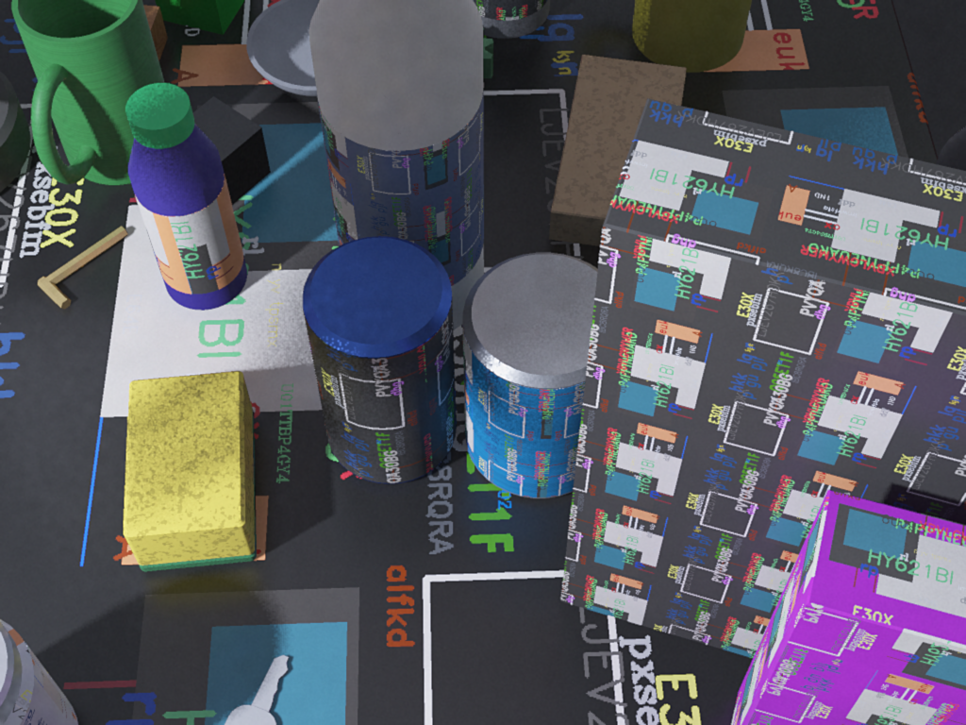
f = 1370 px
To fit around the sponge located at (191,471), the fingers should spread 6.0 cm.
Tip to tip, the sponge located at (191,471) measures about 9.3 cm.
For the bottle located at (184,200), the width is 4.3 cm.
The z-distance from the camera to the can located at (527,371) is 59.2 cm.
